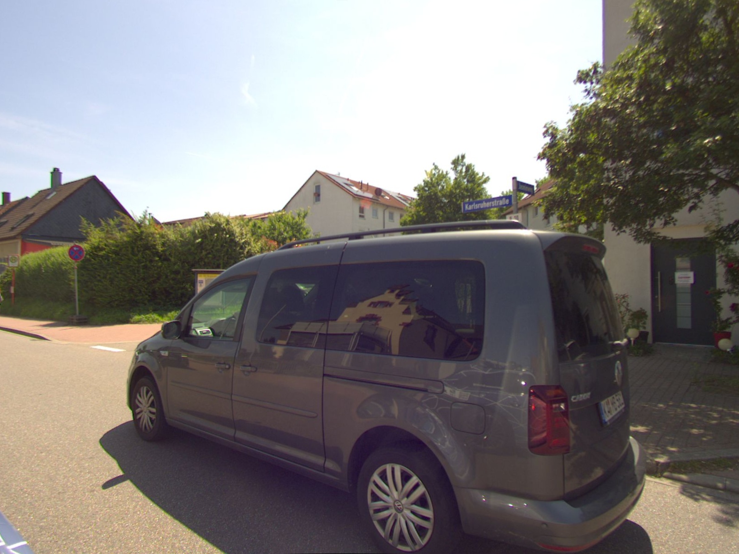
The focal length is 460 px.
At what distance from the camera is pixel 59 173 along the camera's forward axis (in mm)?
36347

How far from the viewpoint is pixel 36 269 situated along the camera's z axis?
72.5ft

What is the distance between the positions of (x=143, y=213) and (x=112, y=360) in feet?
33.3

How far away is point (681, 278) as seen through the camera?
1.86 metres

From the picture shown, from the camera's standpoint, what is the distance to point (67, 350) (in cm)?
1079

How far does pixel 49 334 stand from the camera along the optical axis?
14059 millimetres

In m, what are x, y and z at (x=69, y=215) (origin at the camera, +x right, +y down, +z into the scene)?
(-21.62, -4.33, 32.09)

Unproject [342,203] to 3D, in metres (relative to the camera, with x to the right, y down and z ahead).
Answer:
(-3.02, -7.69, 49.39)

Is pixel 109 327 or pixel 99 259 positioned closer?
pixel 109 327

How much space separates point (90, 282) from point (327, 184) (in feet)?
116

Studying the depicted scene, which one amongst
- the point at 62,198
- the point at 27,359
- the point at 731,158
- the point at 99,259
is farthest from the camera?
the point at 62,198

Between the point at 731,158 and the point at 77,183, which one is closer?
the point at 731,158

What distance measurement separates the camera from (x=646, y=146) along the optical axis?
6260 millimetres

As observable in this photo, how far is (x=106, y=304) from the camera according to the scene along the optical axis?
1731 centimetres

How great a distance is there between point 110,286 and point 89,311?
1.31 m

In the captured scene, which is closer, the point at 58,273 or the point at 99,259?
the point at 99,259

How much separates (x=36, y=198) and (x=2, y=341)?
3126cm

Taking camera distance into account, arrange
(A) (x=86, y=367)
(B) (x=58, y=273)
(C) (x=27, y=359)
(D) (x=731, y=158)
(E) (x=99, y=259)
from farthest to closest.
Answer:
(B) (x=58, y=273) > (E) (x=99, y=259) > (C) (x=27, y=359) > (A) (x=86, y=367) > (D) (x=731, y=158)

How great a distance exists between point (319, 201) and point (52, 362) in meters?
43.8

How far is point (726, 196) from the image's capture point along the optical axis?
8926 mm

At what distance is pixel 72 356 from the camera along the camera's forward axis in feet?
32.1

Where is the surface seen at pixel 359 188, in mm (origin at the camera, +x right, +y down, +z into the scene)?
(-1279, -10458, 55584)

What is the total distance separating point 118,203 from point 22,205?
1273 cm
